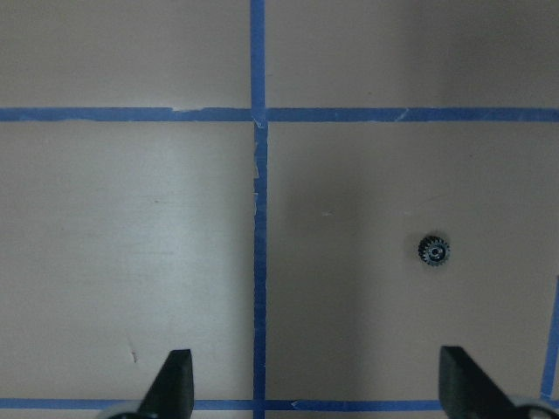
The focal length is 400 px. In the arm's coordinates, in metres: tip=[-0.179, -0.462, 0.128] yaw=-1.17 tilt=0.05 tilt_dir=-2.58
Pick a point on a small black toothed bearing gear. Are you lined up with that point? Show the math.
Small black toothed bearing gear: at (433, 249)
Going straight down, the gripper lands at: (297, 251)
Error right in the image ≈ 0.103 m
Error up in the image ≈ 0.001 m
Image right, in the arm's axes = (cos(yaw), sin(yaw)) = (cos(-1.17), sin(-1.17)) = (0.390, -0.921)
Image up, in the arm's axes = (-sin(yaw), cos(yaw)) = (0.921, 0.390)
Move = error right × image right + error up × image up = 0.103 × (0.390, -0.921) + 0.001 × (0.921, 0.390) = (0.041, -0.094) m
Goal = tip + move = (-0.179, -0.462) + (0.041, -0.094) = (-0.138, -0.556) m
Length of the move = √(0.041² + (-0.094)²) = 0.103 m
Lined up (within 0.02 m)? 0.103 ≥ 0.02, so no
